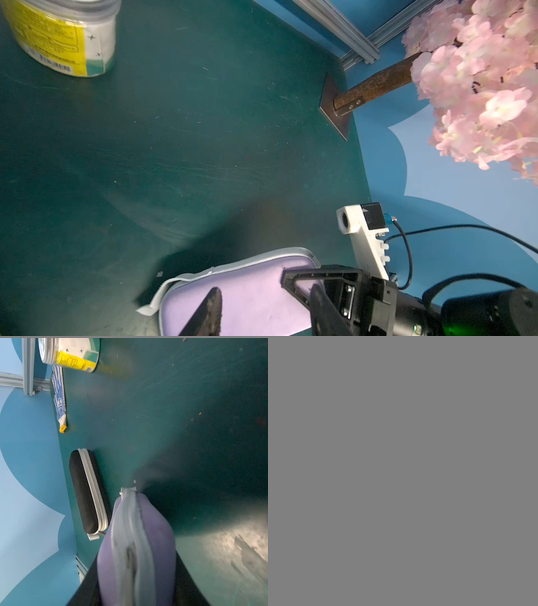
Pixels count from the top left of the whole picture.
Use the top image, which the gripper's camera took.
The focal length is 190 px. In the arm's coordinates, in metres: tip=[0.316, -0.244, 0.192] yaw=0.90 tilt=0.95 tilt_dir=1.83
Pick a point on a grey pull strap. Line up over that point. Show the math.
Grey pull strap: pixel (151, 303)
Going straight down, the gripper lands at: (172, 253)
Gap right in the image ≈ -0.016 m
Gap up in the image ≈ -0.047 m
Image right, in the arm's axes = (cos(yaw), sin(yaw)) = (cos(0.90), sin(0.90)) = (0.622, 0.783)
Image up, in the arm's axes = (-sin(yaw), cos(yaw)) = (-0.783, 0.622)
Move = gap right × image right + gap up × image up = -0.016 × (0.622, 0.783) + (-0.047) × (-0.783, 0.622) = (0.027, -0.042) m
New position = tip + move = (0.316, -0.244) + (0.027, -0.042) = (0.343, -0.286) m
Length of the move = √(0.027² + (-0.042)²) = 0.050 m
Lined up already (within 0.02 m)? 0.050 ≥ 0.02, so no
